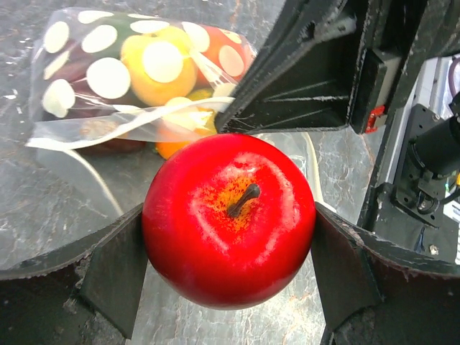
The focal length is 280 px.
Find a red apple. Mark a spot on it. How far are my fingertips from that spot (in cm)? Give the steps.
Where the fingertips would meet: pixel (229, 208), depth ≈ 14.9 cm
Red apple: pixel (228, 213), depth ≈ 10.6 cm
Ahead = object depth - fingertip depth = 10.6 - 14.9 = -4.3 cm
Right of the fingertips ≈ 0.0 cm
Down from the fingertips ≈ -0.3 cm
Total distance = √(ahead² + right² + down²) = √((-4.3)² + 0.0² + (-0.3)²) = 4.3 cm
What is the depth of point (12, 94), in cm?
26.6
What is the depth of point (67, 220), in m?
0.235
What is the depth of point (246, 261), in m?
0.101
